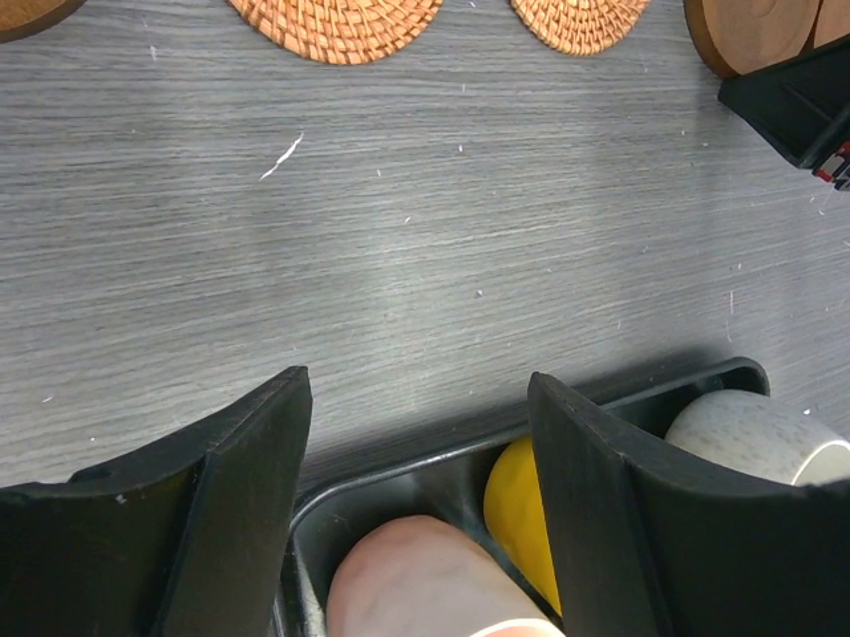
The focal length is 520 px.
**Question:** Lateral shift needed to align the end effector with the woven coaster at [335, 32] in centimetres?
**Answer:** 3.4 centimetres left

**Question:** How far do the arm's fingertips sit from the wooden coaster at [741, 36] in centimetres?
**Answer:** approx. 30.2 centimetres

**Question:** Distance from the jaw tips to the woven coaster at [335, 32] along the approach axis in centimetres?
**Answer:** approx. 13.7 centimetres

